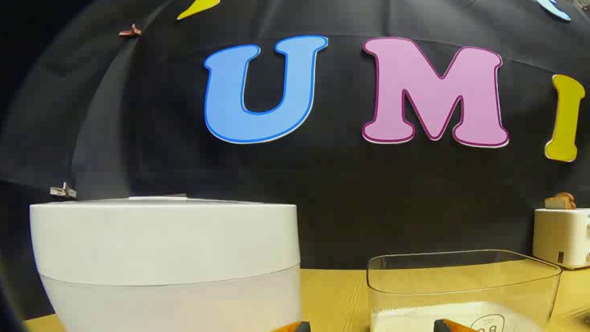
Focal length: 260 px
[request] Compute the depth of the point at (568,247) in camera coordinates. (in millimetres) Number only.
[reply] 299
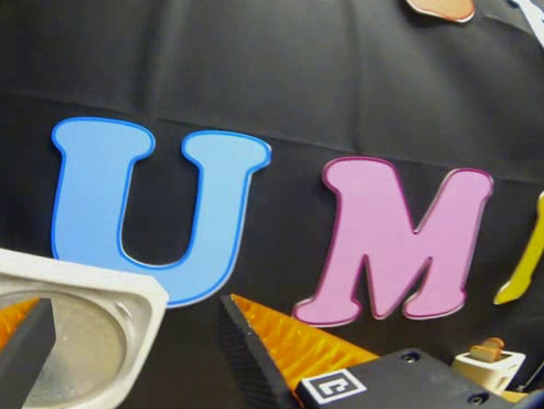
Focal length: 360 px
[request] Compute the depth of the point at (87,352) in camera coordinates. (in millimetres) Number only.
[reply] 322
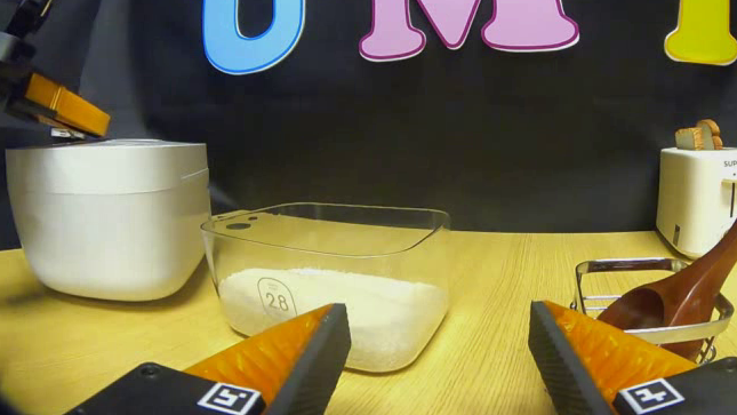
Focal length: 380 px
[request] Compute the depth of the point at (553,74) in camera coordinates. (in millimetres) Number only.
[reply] 471
